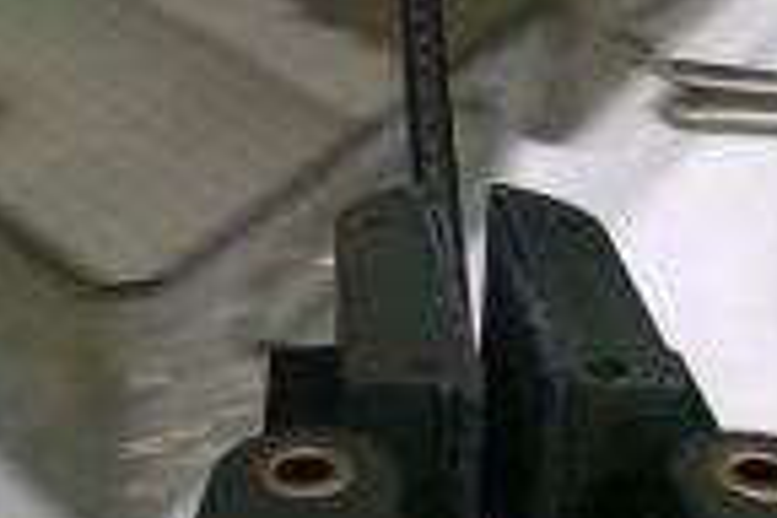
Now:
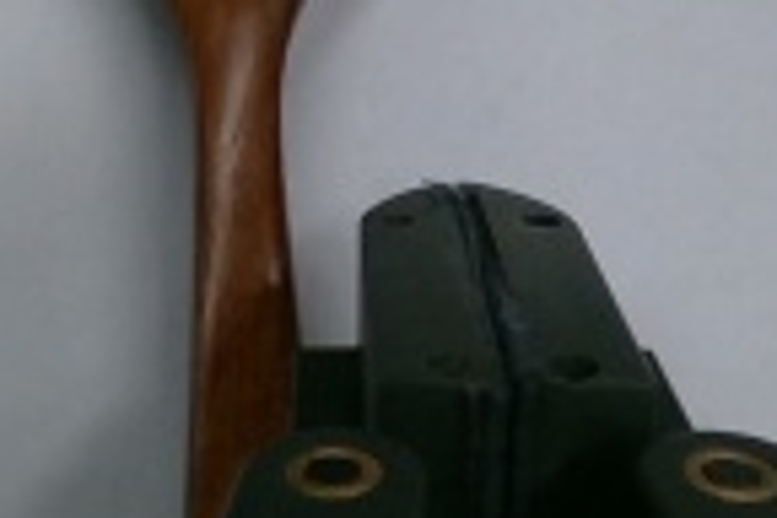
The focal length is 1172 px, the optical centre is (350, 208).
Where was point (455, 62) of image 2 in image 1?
out of view
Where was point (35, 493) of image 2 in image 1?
out of view
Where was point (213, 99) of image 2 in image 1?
out of view
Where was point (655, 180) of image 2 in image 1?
out of view
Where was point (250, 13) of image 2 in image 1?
out of view
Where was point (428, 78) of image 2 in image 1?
out of view
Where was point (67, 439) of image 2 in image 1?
out of view
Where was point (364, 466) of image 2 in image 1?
on the gripper
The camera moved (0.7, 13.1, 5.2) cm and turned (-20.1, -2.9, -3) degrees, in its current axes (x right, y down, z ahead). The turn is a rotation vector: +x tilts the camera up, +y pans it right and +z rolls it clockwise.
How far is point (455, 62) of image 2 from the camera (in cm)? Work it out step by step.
Same point in image 1: out of view, so can't triangulate
Estimated depth ≈ 13.8 cm
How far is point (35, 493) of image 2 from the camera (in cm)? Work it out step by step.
Same point in image 1: out of view, so can't triangulate
Estimated depth ≈ 10.9 cm
